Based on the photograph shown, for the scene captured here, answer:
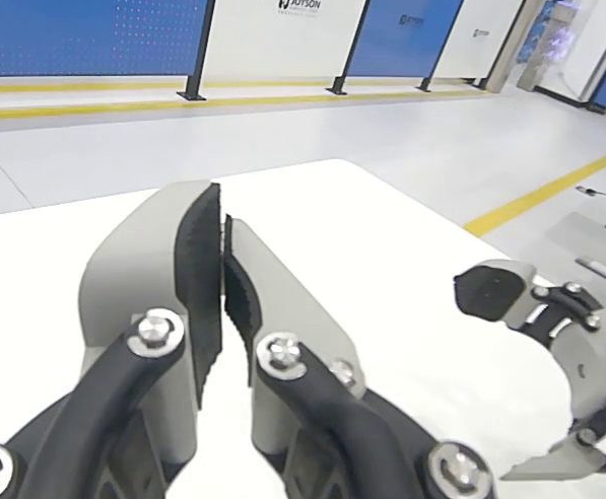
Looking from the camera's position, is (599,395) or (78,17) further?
(78,17)

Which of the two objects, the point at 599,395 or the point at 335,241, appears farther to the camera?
the point at 335,241

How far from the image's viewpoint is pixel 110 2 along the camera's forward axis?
2140 millimetres

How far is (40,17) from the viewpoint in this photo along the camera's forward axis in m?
1.941

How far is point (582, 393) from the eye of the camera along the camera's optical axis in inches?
12.41

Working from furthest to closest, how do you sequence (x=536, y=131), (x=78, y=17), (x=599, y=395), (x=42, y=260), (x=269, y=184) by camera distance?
(x=536, y=131) → (x=78, y=17) → (x=269, y=184) → (x=42, y=260) → (x=599, y=395)

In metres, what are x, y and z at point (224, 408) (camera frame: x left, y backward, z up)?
(0.063, -0.391, -0.128)

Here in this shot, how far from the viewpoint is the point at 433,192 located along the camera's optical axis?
8.820 feet

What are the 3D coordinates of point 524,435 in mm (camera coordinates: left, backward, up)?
(-203, -476, -172)

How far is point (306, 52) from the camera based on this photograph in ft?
11.074

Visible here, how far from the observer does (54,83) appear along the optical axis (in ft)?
7.435

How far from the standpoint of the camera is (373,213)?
0.770 meters

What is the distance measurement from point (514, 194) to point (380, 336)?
2.813 m

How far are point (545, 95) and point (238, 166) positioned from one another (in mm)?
5103

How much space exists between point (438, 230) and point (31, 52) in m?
2.055

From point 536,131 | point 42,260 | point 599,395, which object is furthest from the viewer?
point 536,131

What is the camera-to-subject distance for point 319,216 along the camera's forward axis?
27.82 inches

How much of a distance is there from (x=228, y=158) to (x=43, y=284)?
1.851 m

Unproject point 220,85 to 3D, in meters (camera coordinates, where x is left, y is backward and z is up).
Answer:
(0.525, -3.049, 1.056)

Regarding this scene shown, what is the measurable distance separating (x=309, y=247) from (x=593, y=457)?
0.392 meters

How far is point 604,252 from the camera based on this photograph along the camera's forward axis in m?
2.792

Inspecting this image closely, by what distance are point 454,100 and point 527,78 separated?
165.9 centimetres
